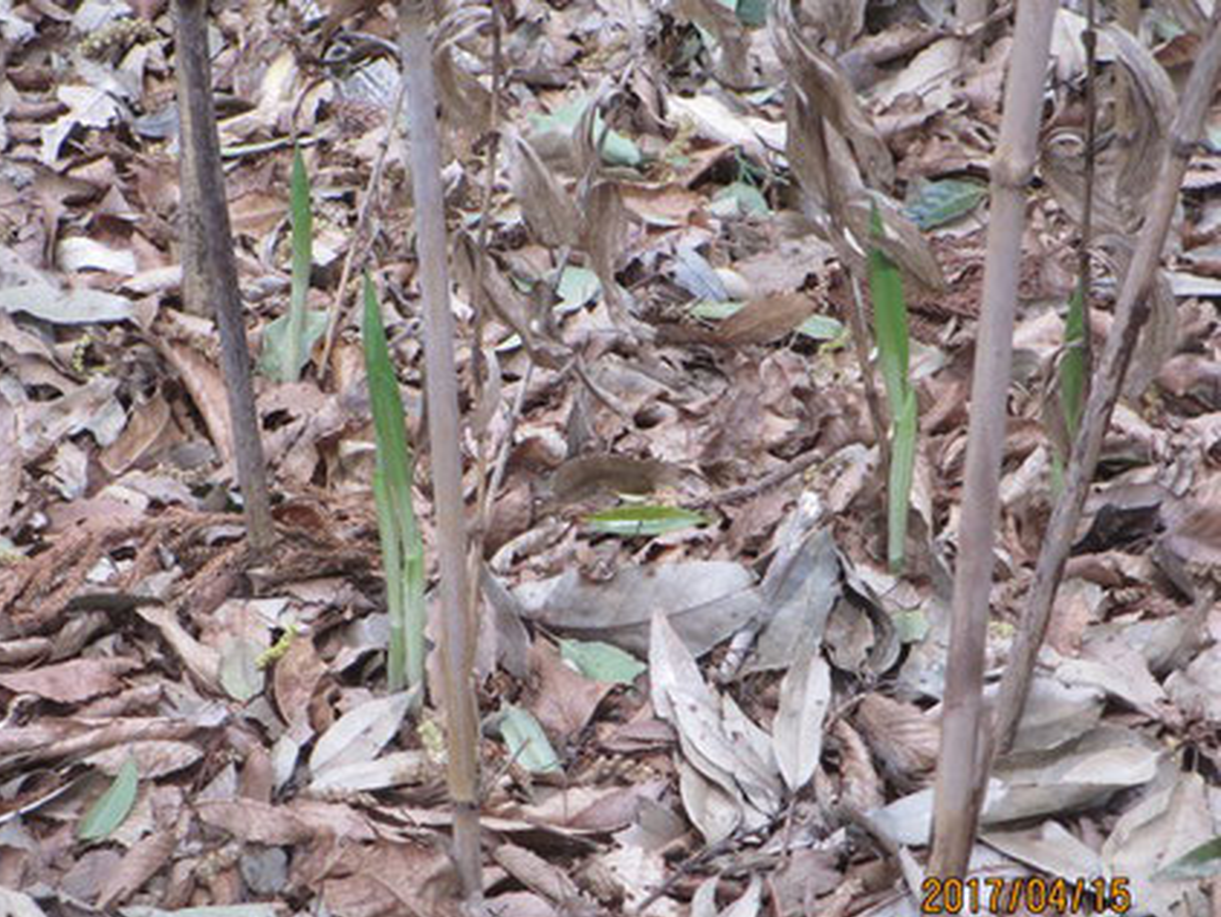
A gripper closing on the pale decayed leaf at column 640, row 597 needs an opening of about 4cm.
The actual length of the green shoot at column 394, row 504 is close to 21cm.
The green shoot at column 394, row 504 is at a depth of 126cm.
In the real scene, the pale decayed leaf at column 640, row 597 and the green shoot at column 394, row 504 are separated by 16cm, point to point.
